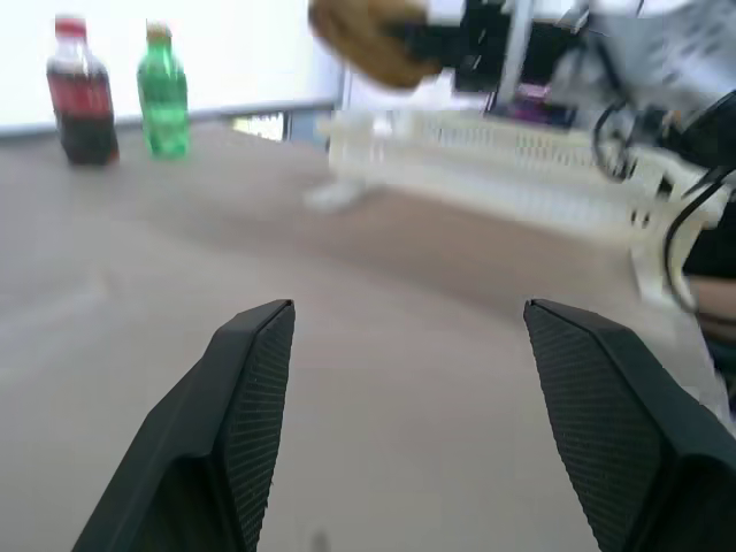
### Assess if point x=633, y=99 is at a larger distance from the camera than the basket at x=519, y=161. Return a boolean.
false

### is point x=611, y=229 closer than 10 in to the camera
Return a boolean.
false

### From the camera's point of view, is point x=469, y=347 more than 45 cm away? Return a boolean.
false

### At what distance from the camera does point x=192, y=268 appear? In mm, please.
354 mm

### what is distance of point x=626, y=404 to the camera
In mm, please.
65 mm

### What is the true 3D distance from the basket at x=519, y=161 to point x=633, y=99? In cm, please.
8.7 cm

